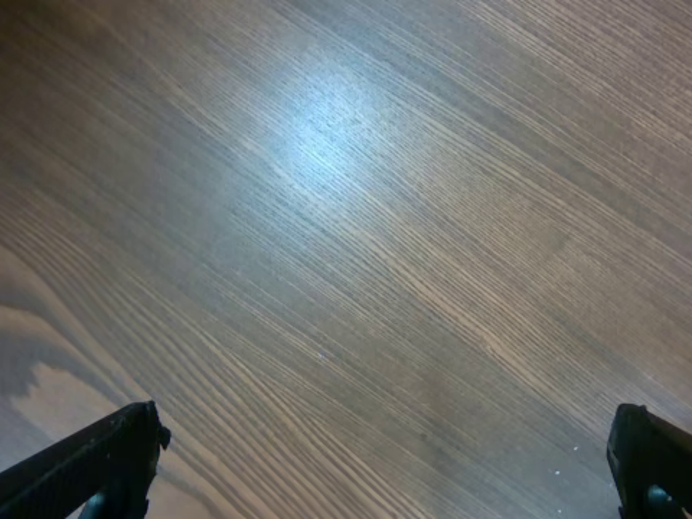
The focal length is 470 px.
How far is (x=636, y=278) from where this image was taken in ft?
1.015

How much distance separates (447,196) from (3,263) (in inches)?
13.99

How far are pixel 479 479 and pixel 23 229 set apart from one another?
0.402 m

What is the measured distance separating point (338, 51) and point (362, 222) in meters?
0.126

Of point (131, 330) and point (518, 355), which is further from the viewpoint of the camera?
point (131, 330)

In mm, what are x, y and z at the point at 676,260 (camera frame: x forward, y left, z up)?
(304, -230, 0)

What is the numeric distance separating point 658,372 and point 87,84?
1.562 ft

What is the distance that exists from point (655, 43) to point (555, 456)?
0.978 feet

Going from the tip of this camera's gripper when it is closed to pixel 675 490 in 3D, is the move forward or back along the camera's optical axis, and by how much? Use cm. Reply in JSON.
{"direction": "back", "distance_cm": 2.5}

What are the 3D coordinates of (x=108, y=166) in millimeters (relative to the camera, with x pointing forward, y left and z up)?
(378, 182, 72)

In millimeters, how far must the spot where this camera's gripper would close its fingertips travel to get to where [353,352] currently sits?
255

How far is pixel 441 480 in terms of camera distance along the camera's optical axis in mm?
339

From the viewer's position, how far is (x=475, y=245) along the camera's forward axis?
329mm

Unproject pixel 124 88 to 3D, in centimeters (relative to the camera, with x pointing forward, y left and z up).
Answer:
(37.3, 16.9, 13.1)

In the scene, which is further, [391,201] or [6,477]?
[391,201]

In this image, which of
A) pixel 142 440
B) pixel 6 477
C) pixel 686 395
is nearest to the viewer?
pixel 6 477

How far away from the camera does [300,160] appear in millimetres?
350

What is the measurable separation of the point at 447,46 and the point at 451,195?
10.6cm

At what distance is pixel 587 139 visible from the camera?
312mm

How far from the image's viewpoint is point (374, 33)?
337 millimetres

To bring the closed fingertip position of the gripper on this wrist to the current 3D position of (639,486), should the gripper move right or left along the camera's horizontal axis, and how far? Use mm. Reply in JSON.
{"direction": "right", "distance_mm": 46}

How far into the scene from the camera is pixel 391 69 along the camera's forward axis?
13.21 inches

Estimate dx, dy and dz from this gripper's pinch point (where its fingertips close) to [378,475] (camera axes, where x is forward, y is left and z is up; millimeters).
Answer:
(252, -17, -127)

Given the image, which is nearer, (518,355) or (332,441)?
(518,355)

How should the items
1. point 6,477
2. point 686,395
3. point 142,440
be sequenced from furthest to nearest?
point 686,395
point 142,440
point 6,477

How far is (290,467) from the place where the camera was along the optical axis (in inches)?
14.14

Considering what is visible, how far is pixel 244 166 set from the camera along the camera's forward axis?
35.8 cm
